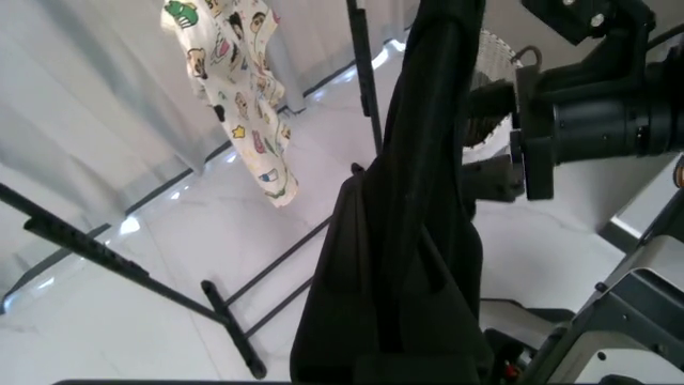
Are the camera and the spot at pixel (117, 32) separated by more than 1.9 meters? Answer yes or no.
No.
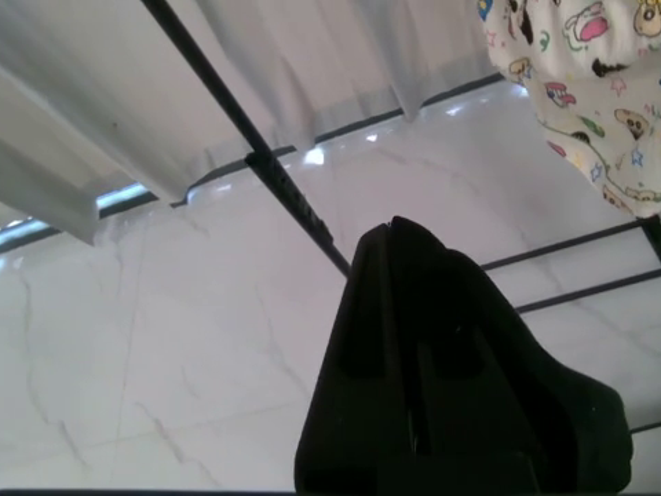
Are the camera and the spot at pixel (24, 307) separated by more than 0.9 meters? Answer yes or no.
Yes.
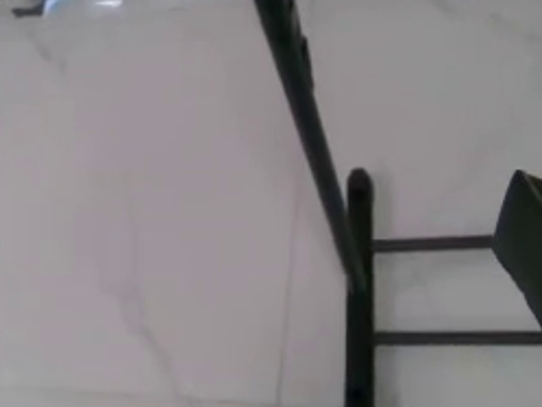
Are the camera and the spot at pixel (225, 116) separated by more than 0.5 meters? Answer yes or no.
Yes.
